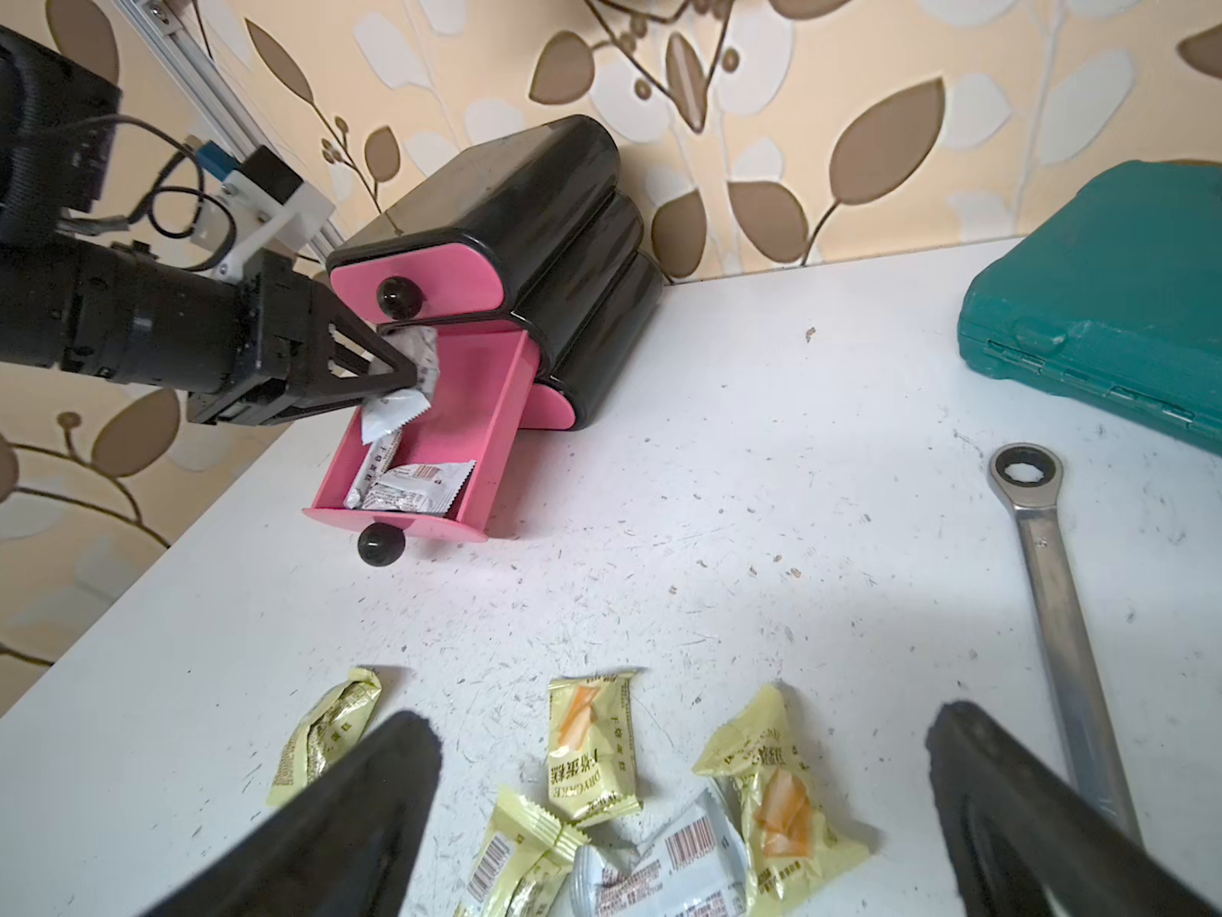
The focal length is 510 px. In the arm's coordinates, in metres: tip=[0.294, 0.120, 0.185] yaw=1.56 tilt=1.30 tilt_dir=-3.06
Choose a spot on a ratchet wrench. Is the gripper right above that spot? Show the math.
Ratchet wrench: at (1055, 605)
Going straight down, the gripper lands at: (808, 899)
Gap right in the picture ≈ 0.137 m
Gap up in the picture ≈ 0.101 m
Picture right, in the arm's axes = (cos(yaw), sin(yaw)) = (cos(1.56), sin(1.56)) = (0.011, 1.000)
Picture up, in the arm's axes = (-sin(yaw), cos(yaw)) = (-1.000, 0.011)
Move = gap right × picture right + gap up × picture up = 0.137 × (0.011, 1.000) + 0.101 × (-1.000, 0.011) = (-0.099, 0.138) m
Target = tip + move = (0.294, 0.120) + (-0.099, 0.138) = (0.195, 0.258) m
Length of the move = √((-0.099)² + 0.138²) = 0.170 m
Lined up (within 0.02 m)? 0.170 ≥ 0.02, so no
